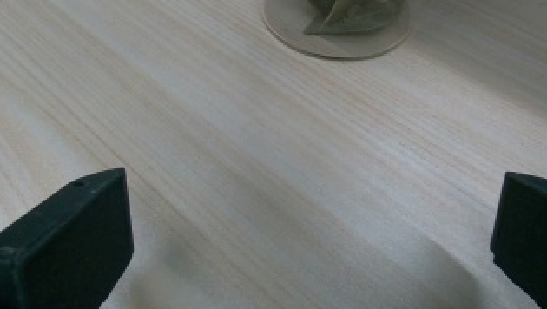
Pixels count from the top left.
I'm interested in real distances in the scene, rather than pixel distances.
Straight-line distance, the spot at (398, 238) to the spot at (127, 117): 4 inches.
Relative to the camera, the spot at (84, 108) sits at a depth of 5 inches.
Of the spot at (77, 224) and the spot at (216, 250), the camera is closer to the spot at (77, 224).
The range from the camera to the spot at (127, 117) is 5 inches.
